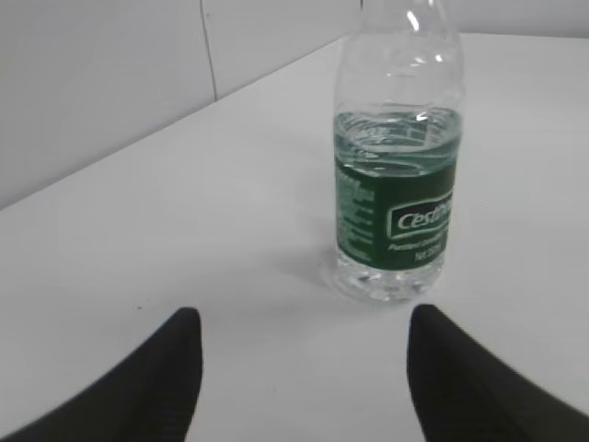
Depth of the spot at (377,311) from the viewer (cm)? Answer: Approximately 22.7 cm
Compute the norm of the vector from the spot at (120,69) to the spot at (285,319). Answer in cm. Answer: Approximately 30.2 cm
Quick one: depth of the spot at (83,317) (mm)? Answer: Approximately 236 mm
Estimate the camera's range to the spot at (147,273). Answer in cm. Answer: Approximately 26.3 cm
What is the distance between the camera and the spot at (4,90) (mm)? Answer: Approximately 335 mm
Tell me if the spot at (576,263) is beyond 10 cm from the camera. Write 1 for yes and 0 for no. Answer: 1
